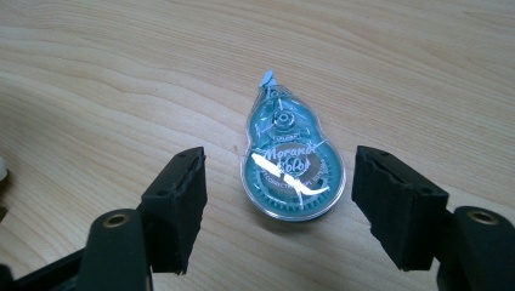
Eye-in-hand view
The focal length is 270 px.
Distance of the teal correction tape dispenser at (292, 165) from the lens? It's roughly 12.9 cm from the lens.
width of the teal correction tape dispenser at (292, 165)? Roughly 4.9 cm.
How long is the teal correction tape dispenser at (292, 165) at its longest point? around 6.9 cm
